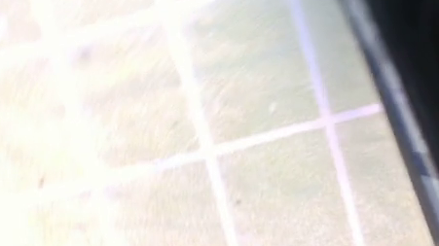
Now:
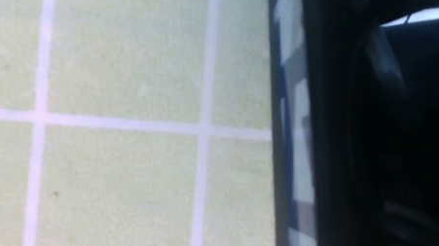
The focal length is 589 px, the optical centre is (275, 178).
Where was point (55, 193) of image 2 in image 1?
[238, 202]
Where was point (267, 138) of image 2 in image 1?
[377, 110]
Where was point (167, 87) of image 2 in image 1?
[289, 98]
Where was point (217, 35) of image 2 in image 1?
[313, 43]
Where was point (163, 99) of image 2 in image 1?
[289, 108]
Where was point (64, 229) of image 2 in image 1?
[252, 226]
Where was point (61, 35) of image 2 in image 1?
[203, 87]
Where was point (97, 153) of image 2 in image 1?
[256, 164]
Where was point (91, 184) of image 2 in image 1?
[259, 188]
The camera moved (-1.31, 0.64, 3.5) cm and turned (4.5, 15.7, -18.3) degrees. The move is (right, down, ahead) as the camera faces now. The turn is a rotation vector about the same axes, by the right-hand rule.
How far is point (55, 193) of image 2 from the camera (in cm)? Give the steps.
In image 1: (238, 202)
Lens distortion: small
Corrected for the turn = (238, 202) rotated by (-4.5, -15.7, 18.3) degrees = (57, 210)
Shift in y = 210 − 193 = 17 px
Pixels from centre = 210 − 178 = 32 px
Depth = (focal length × move down − pixels from centre × move ahead) ÷ shift = (589 × 0.64 − 32 × 3.5) ÷ 17 = (376.96 − 112) ÷ 17 = 264.96 ÷ 17 = 15.6 cm
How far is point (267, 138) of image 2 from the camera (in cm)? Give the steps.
In image 1: (377, 110)
Lens distortion: small
Corrected for the turn = (377, 110) rotated by (-4.5, -15.7, 18.3) degrees = (226, 166)
Shift in x = 226 − 267 = -41 px
Pixels from centre = 226 − 275 = -49 px
Depth = (focal length × move right − pixels from centre × move ahead) ÷ shift = (589 × (-1.31) − (-49) × 3.5) ÷ (-41) = (-771.59 − (-171.5)) ÷ (-41) = -600.09 ÷ (-41) = 14.6 cm
